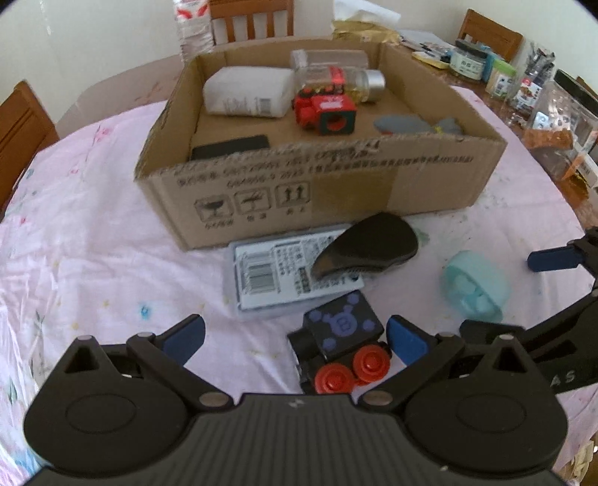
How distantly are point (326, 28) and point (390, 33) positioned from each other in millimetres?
848

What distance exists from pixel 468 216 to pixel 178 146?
25.2 centimetres

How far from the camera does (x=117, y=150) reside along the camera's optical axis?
269 millimetres

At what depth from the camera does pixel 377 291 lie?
177mm

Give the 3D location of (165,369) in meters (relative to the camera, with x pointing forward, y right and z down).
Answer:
(0.070, -0.038, 0.035)

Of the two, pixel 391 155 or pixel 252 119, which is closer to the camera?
pixel 391 155

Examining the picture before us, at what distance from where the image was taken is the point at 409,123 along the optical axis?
192 mm

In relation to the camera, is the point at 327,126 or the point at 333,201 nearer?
the point at 333,201

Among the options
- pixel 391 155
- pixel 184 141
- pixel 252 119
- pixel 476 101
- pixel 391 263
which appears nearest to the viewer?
pixel 391 155

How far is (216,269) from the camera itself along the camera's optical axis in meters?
0.19

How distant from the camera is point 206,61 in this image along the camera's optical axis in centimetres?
27.0

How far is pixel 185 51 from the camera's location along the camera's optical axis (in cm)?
36.2

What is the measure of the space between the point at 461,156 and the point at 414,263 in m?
0.08

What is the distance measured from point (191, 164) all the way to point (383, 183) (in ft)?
0.38

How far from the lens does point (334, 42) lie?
278mm

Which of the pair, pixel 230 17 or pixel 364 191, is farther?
pixel 230 17

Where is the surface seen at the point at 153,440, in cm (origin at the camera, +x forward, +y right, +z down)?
(4.2, -2.9, 3.9)

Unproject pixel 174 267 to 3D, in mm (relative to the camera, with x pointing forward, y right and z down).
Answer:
(188, -88, 12)

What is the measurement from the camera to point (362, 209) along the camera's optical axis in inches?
7.35

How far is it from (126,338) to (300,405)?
0.16 m

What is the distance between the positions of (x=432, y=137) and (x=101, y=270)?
25.5cm

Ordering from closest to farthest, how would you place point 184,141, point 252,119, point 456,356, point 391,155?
point 456,356 → point 391,155 → point 184,141 → point 252,119

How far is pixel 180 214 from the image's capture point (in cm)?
15.8
